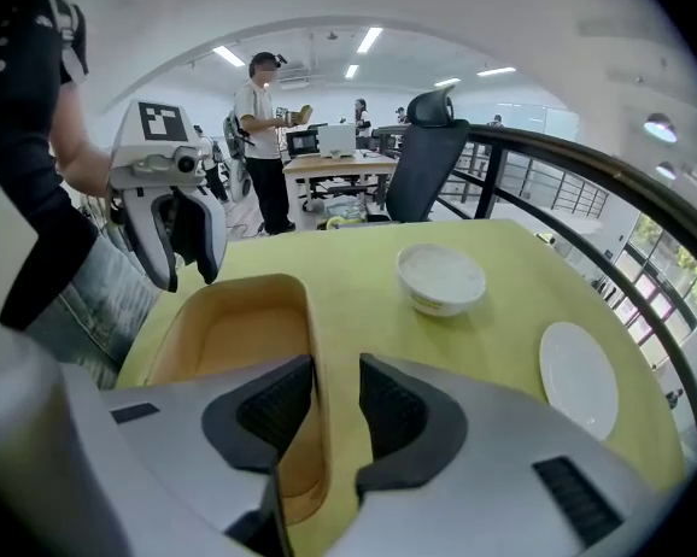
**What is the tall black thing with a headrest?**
An office chair

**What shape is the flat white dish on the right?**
It is round.

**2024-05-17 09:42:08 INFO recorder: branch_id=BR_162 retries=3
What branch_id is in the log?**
BR_162

**the standing person @ <267, 127> vs the spot at pixel <222, 289>, which is further away**
the standing person @ <267, 127>

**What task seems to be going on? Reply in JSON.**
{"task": "handling tableware on a table with hand-held grippers"}

